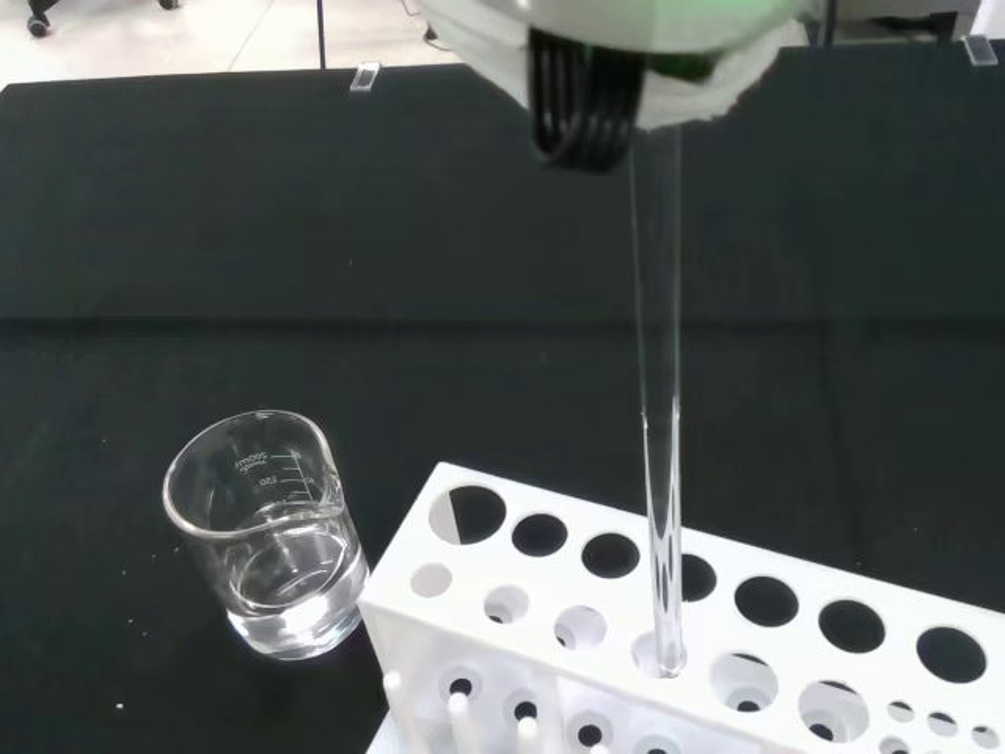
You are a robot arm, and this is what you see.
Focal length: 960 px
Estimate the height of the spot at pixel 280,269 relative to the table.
0 millimeters

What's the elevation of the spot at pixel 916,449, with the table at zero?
0 millimeters

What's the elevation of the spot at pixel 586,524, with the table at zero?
90 millimeters

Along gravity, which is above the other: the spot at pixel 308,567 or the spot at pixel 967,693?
The spot at pixel 967,693

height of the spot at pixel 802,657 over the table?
92 millimeters

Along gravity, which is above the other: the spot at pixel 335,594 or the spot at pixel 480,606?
The spot at pixel 480,606

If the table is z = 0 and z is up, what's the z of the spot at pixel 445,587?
80 millimeters

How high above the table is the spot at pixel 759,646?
92 millimeters

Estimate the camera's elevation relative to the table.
394 millimeters

